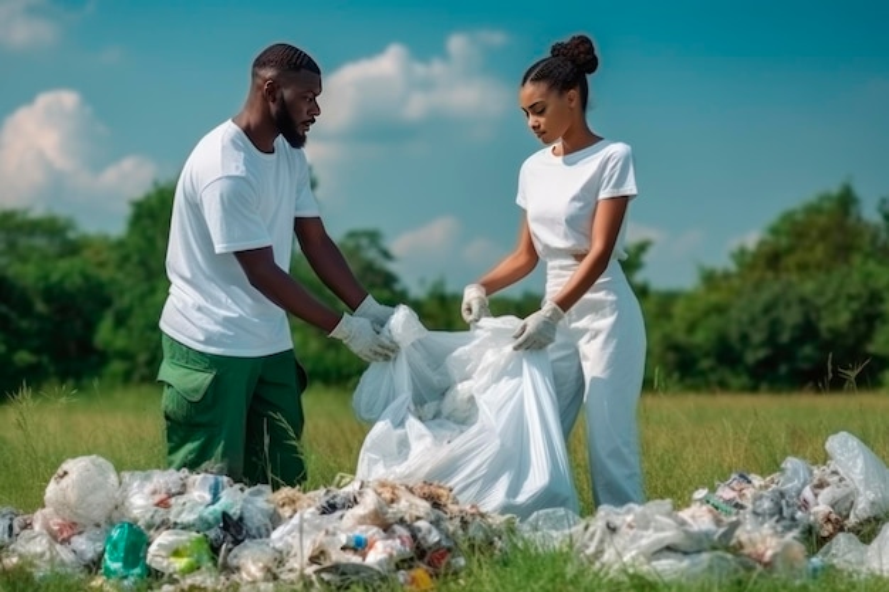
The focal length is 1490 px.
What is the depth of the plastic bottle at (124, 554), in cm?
534.0
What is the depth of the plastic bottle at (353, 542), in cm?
494.5
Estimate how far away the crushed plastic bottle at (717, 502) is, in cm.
604.5
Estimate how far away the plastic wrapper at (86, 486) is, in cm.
566.4
